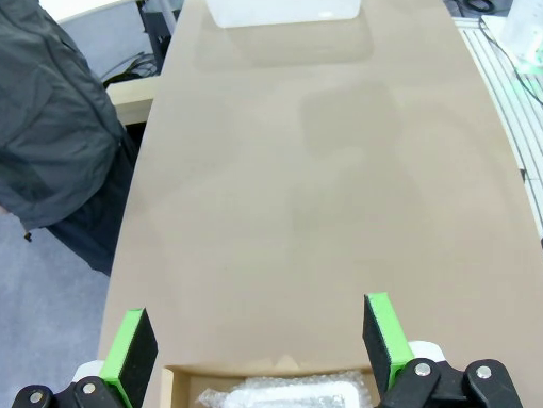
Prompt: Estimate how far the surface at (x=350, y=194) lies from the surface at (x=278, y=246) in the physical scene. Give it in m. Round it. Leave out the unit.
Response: 0.12

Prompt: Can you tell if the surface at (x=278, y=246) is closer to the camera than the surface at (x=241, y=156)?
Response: Yes

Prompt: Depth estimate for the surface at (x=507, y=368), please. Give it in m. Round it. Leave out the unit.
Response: 0.38

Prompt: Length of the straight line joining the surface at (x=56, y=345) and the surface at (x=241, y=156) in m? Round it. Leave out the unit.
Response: 1.37

